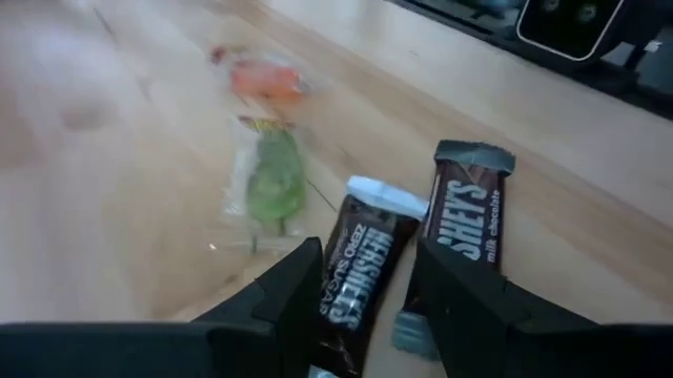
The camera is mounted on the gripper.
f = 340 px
[request] How far is it, along the gripper's heading, from the fingertips to the green sweet located at 276,179?
[reply] Approx. 4.5 centimetres
[request] Say whether the orange sweet located at 263,76 is less than 30 centimetres from the pincer tips.
[reply] Yes
[request] Which vertical way does the arm shift, in its camera's picture, to aim straight at the green sweet located at 276,179?
[reply] Up
[request] Which way to the green sweet located at 276,179 from the tool tip, left or right?
[reply] Left
